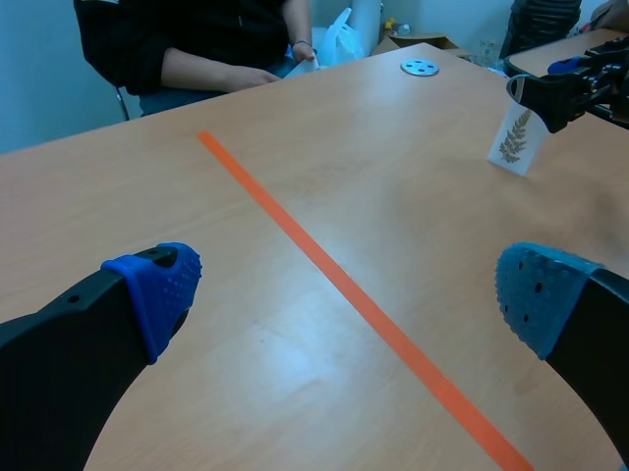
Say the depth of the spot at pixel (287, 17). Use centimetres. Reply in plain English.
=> Looking through the camera, the spot at pixel (287, 17) is about 98.1 cm away.
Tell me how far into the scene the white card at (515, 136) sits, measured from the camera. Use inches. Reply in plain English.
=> The range from the camera to the white card at (515, 136) is 20.4 in.
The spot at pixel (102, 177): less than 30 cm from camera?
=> no
